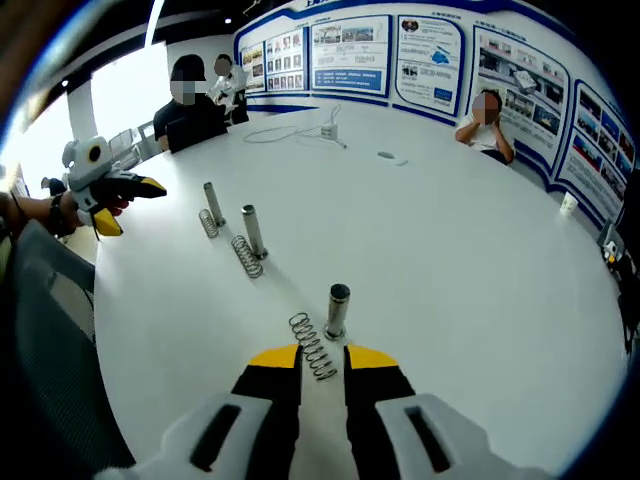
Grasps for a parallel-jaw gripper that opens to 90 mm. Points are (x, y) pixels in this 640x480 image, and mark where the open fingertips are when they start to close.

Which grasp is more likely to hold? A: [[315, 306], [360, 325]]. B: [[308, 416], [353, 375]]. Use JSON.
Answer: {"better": "A", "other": "misses"}

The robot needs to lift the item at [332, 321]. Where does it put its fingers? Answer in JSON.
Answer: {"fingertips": [[311, 311], [362, 320]]}

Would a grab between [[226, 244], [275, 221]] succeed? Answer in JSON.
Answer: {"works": true}

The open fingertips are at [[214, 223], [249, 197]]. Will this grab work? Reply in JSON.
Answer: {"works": false, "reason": "misses"}

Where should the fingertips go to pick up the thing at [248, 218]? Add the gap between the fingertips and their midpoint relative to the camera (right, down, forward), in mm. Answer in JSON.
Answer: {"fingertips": [[229, 252], [270, 218]], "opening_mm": 55, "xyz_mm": [-68, -12, 189]}

